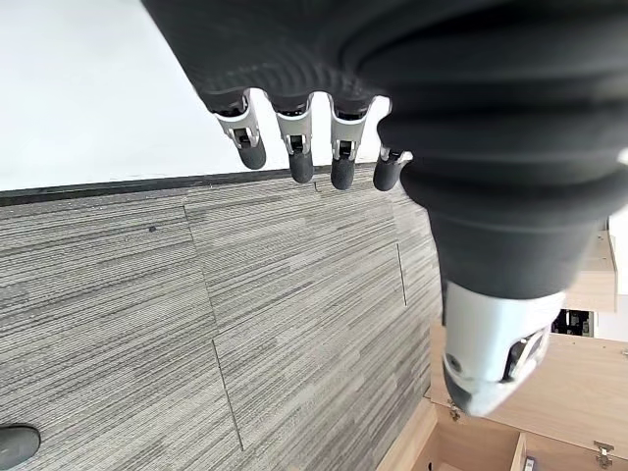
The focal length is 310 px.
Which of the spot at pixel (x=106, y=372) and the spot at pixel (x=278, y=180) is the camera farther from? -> spot at pixel (x=278, y=180)
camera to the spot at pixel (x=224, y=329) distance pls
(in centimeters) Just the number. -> 71.3
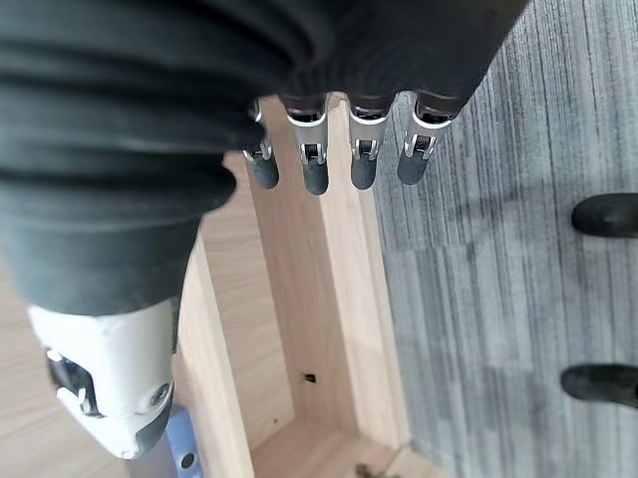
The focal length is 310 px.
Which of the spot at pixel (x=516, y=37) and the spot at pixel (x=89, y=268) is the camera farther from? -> spot at pixel (x=516, y=37)
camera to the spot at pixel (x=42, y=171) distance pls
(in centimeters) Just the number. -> 4.1
